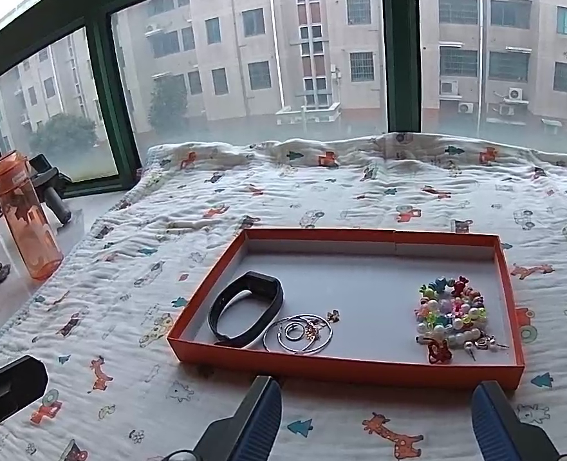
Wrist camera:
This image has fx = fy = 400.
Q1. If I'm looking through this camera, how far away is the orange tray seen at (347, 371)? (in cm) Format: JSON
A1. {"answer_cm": 28.3}

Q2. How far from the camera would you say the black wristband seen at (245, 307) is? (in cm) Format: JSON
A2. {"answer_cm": 40.0}

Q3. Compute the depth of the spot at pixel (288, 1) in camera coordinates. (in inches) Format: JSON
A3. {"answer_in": 24.3}

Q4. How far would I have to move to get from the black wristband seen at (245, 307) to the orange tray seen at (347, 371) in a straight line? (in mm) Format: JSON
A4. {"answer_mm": 149}

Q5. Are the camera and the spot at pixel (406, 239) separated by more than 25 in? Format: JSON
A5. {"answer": false}

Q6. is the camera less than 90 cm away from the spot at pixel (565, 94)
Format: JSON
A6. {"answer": true}

